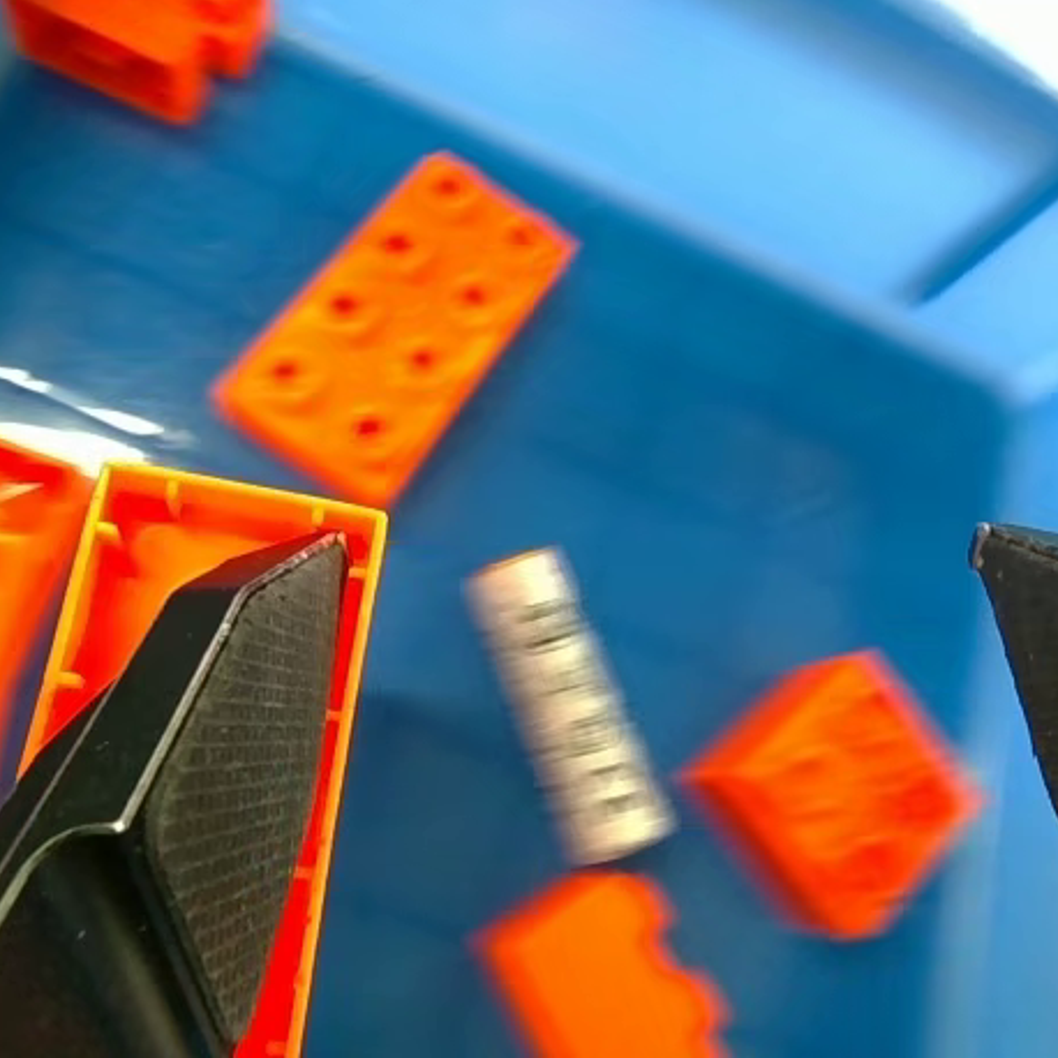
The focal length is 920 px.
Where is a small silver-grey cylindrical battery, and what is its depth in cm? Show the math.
Location: (613, 809)
Edges: (512, 557), (627, 852)
Size in the image = √((627 − 512)² + (852 − 557)²) = 317 px
Real size ≈ 4.6 cm
Depth = focal length × real size / size in the image = 920 × 4.6 / 317 = 13.4 cm
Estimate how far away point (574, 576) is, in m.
0.15
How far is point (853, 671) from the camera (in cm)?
14.4
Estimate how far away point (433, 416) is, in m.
0.14
